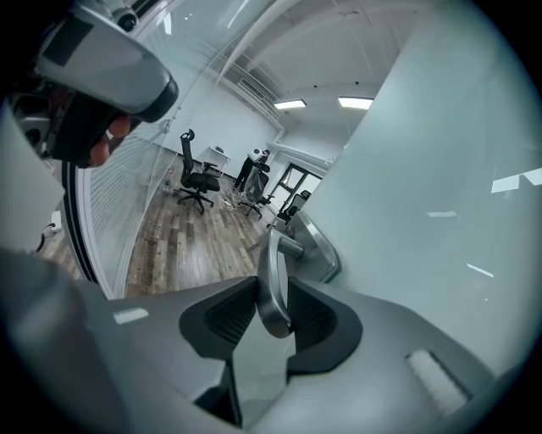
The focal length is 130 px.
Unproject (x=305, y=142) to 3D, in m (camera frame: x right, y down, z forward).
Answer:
(1.030, -2.258, 3.668)

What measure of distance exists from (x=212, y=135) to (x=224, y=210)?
2753mm

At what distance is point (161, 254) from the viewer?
0.96 m

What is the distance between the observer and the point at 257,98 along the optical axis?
3162mm

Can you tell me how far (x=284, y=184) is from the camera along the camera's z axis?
4.33 meters

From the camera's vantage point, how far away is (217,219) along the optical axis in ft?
6.65

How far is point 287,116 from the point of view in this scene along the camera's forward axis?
3868 millimetres

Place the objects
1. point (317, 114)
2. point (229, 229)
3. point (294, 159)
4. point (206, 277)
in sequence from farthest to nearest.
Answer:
point (294, 159), point (317, 114), point (229, 229), point (206, 277)

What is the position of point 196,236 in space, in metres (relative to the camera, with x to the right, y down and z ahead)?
(-0.955, 0.282, 1.445)

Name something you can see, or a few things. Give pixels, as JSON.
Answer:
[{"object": "lever handle", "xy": [271, 266]}]

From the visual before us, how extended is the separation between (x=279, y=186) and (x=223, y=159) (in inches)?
83.05

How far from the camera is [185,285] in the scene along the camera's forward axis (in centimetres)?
91.1

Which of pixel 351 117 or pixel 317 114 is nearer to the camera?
pixel 351 117

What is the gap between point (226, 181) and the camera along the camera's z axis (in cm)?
376.7

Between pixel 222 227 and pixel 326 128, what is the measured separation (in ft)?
12.67

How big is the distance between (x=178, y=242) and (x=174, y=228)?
9.07 inches

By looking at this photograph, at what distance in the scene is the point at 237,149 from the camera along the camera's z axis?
3950 mm

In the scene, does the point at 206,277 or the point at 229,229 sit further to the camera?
the point at 229,229
